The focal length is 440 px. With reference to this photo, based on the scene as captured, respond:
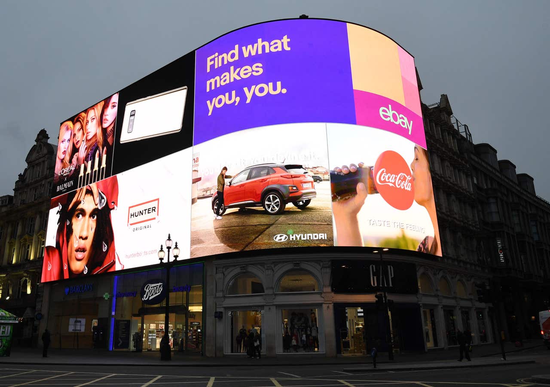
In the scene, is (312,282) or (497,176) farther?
(497,176)

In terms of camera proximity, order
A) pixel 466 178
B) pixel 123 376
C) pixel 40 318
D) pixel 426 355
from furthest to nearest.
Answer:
1. pixel 466 178
2. pixel 40 318
3. pixel 426 355
4. pixel 123 376

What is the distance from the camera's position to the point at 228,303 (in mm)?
31969

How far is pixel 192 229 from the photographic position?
33.9 meters

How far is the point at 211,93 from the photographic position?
121ft

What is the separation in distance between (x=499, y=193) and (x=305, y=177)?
34440mm

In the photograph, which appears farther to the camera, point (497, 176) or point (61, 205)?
point (497, 176)

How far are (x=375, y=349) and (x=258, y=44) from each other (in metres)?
25.9

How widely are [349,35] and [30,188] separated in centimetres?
4513

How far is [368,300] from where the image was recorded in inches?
1216

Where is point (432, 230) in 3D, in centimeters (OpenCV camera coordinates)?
(1285, 301, 3591)

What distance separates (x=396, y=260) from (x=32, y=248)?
43591 millimetres

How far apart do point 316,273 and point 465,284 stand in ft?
63.1

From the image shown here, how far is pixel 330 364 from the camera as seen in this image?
80.4ft

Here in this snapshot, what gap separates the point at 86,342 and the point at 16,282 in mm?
19499

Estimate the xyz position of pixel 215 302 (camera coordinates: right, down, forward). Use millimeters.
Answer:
(-4421, 8050, 32469)

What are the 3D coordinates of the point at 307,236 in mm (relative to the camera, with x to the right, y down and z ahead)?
(2263, 2988, 30312)

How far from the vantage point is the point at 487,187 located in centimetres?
5394

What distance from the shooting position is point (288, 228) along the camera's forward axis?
3052cm

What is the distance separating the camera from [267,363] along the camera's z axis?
24.9m

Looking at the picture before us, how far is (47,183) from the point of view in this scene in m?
54.7

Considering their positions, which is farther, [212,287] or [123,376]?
[212,287]

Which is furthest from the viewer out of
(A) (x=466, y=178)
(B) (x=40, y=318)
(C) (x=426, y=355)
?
(A) (x=466, y=178)
